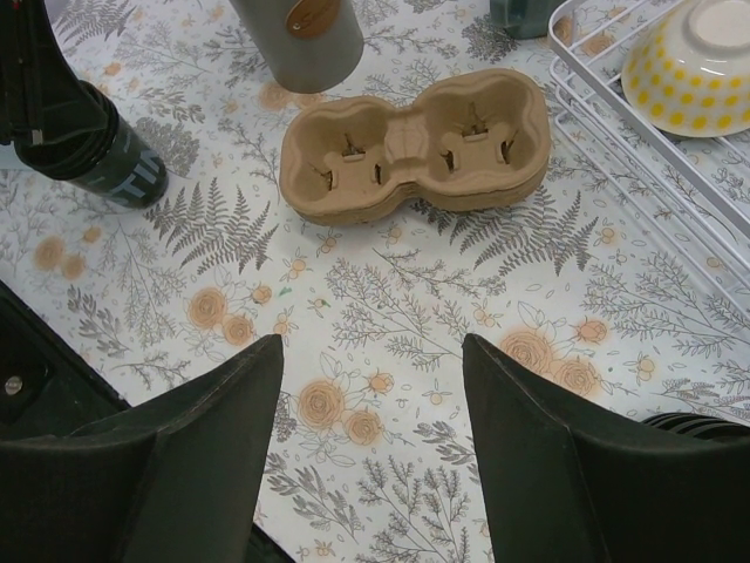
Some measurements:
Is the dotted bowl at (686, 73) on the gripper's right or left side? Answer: right
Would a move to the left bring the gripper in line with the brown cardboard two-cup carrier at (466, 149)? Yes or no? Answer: no
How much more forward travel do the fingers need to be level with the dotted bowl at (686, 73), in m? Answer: 0.259 meters
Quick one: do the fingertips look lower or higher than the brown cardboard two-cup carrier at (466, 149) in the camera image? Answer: lower
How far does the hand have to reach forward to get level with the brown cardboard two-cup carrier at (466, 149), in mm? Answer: 264 millimeters
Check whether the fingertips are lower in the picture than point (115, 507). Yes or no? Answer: no
